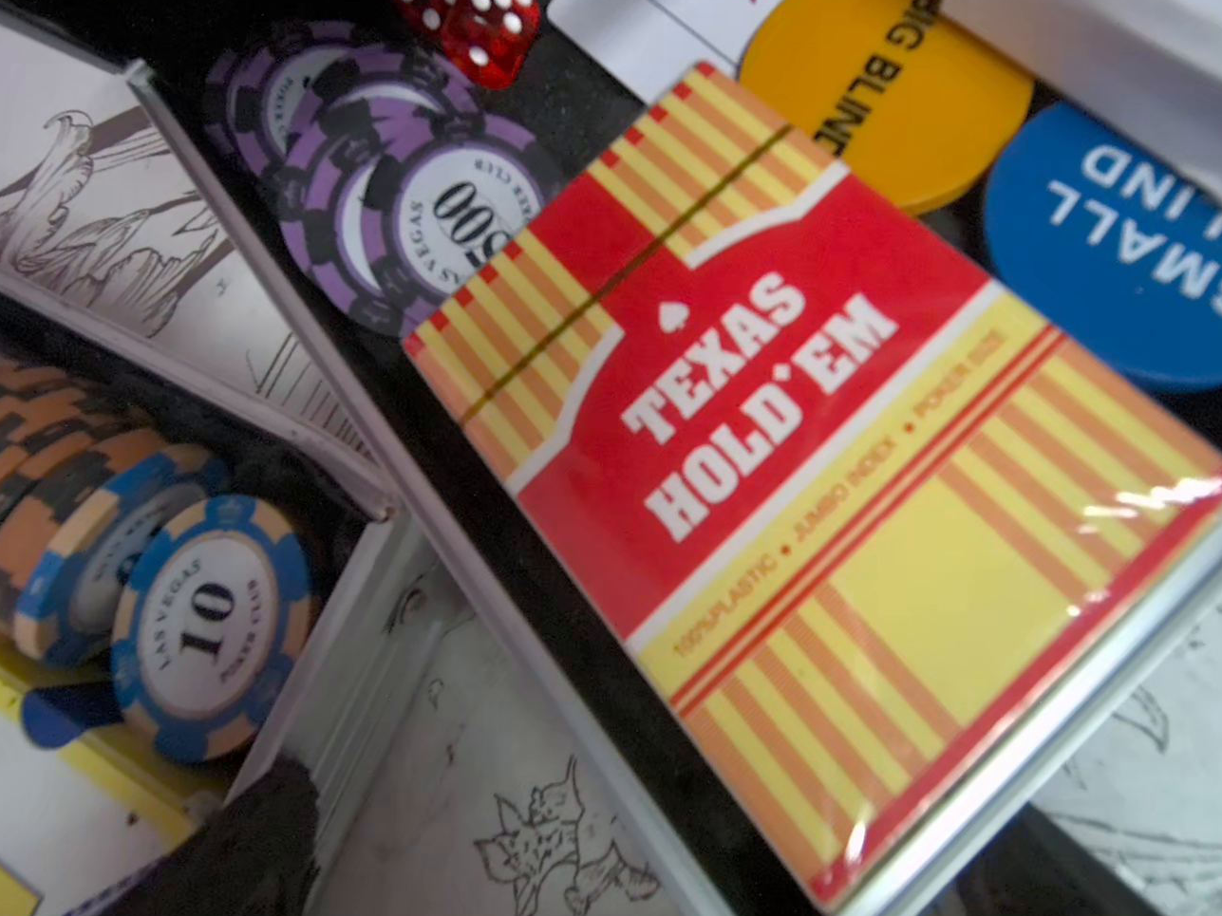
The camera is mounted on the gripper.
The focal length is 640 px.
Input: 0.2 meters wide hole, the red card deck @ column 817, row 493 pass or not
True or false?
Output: True
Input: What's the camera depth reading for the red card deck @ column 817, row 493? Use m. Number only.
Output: 0.074
